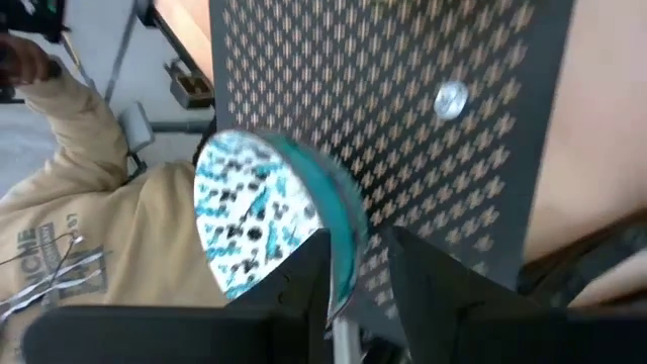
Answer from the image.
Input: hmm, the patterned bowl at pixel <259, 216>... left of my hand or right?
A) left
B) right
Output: A
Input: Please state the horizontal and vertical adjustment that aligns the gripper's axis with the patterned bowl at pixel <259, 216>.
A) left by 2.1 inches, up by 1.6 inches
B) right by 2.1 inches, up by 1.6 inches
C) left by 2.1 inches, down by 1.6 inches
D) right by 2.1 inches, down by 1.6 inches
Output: C
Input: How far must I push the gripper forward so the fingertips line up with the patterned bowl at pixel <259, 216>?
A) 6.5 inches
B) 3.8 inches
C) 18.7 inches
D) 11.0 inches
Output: B
